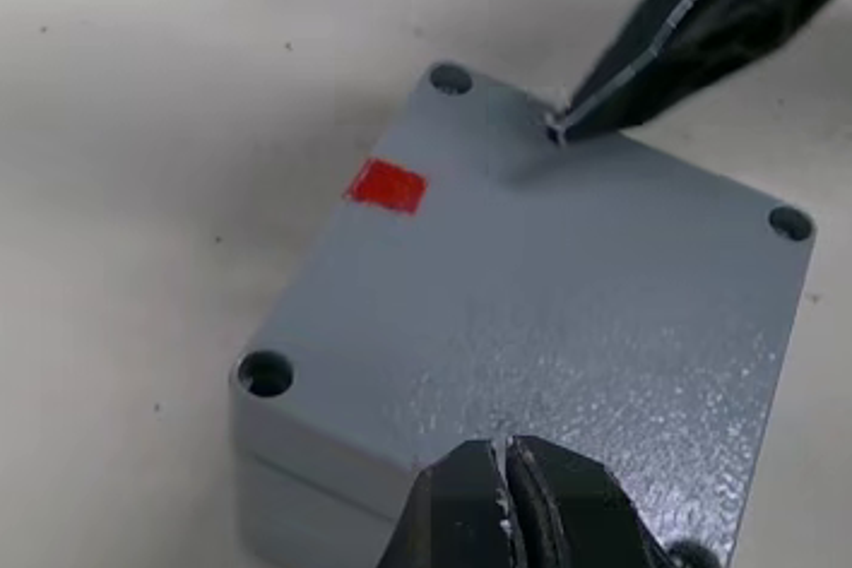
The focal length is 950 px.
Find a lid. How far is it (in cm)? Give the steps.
Location: (566, 309)
Edge pixels: (314, 246), (758, 433)
Apparent size = √((758 - 314)² + (433 - 246)²) = 482 px
Actual size ≈ 6.9 cm
Depth = focal length × actual size / apparent size = 950 × 6.9 / 482 = 13.6 cm
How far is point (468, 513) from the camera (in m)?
0.076
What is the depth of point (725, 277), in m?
0.147
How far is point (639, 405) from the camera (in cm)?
13.3
